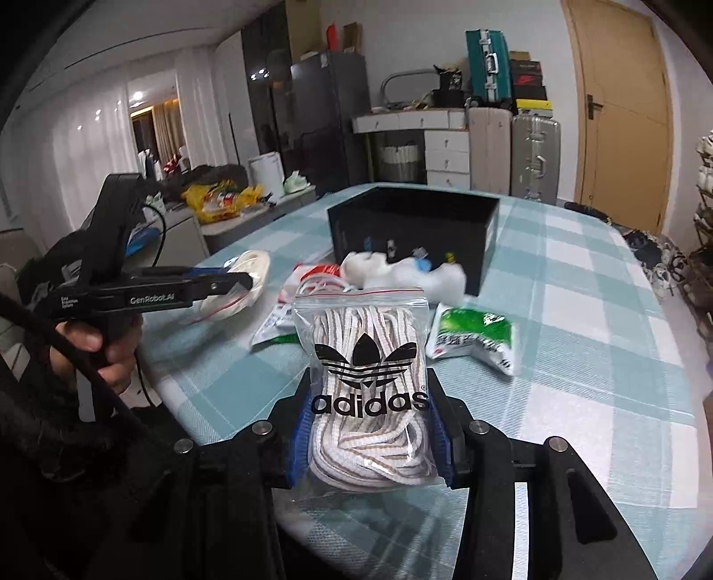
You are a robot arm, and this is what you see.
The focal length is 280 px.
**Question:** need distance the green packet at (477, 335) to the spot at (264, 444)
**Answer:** 6.6 inches

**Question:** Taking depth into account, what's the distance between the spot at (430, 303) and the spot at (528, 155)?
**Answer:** 71.2 inches

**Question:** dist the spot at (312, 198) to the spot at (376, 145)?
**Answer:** 53.7 inches

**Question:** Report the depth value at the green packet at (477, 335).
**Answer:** 7.6 inches

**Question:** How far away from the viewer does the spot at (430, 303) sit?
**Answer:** 9.7 inches

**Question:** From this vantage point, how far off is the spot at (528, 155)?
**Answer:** 54.1 inches

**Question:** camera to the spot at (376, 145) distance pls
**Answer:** 84.8 inches

